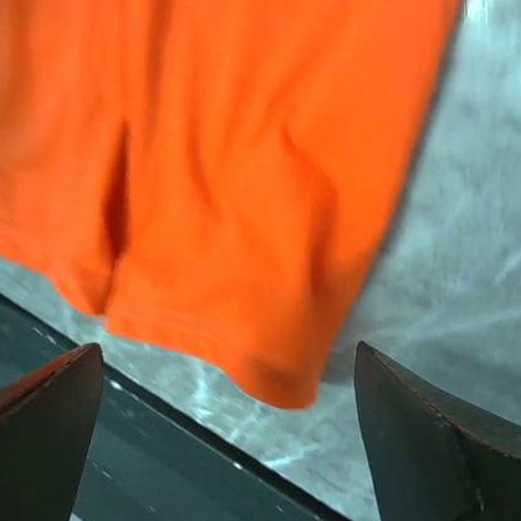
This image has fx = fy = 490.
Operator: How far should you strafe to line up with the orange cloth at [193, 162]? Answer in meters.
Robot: 0.015 m to the left
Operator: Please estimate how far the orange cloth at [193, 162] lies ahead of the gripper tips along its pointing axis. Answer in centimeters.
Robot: about 8.0 cm
